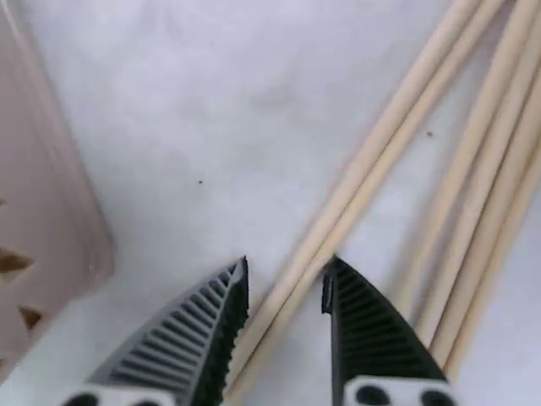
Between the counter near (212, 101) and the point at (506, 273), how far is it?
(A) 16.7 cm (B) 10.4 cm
B

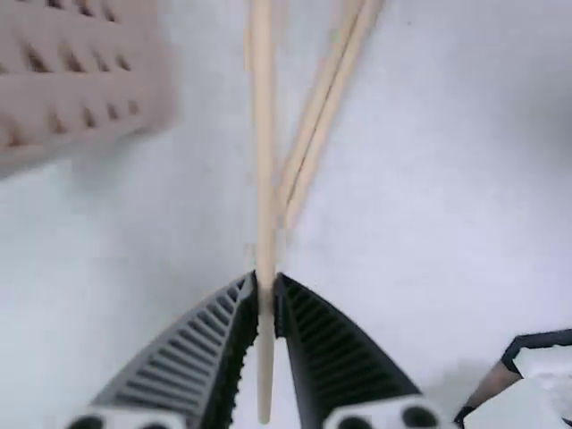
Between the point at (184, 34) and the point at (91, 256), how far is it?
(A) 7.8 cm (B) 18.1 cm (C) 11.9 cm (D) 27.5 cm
C

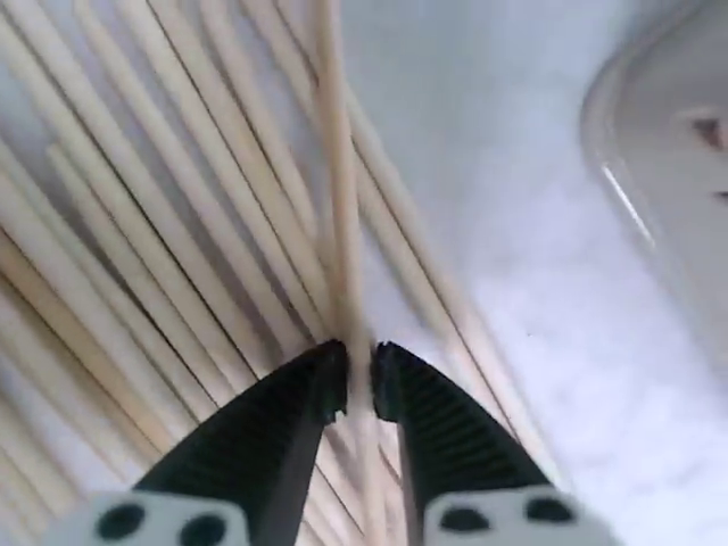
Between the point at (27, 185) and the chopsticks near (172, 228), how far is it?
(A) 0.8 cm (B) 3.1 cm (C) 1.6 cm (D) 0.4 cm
B

